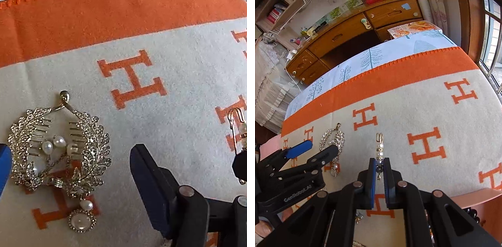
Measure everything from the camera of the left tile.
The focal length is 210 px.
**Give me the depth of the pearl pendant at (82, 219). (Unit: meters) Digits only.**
0.140

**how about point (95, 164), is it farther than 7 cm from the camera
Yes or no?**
Yes.

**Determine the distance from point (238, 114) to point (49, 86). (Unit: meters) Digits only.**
0.180

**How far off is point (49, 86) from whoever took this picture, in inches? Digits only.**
6.1

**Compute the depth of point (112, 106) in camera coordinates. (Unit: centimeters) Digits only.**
16.3

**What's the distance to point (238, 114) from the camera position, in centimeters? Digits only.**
19.5

